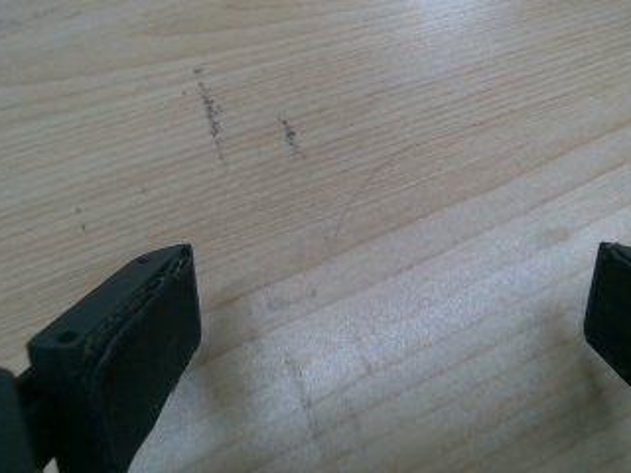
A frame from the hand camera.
point (x=24, y=89) distance from lens (inches): 5.8
point (x=578, y=349)-point (x=95, y=135) closer to camera: point (x=578, y=349)
extra camera distance point (x=454, y=123) compared to point (x=342, y=357) (inches): 1.0
point (x=586, y=270) depth value (inches): 4.1
point (x=426, y=79) z distance from camera (inches): 5.3
straight-line distance point (x=578, y=349) to point (x=586, y=270) (inches): 0.8
line length point (x=95, y=135) to point (x=342, y=357) (inches): 4.0
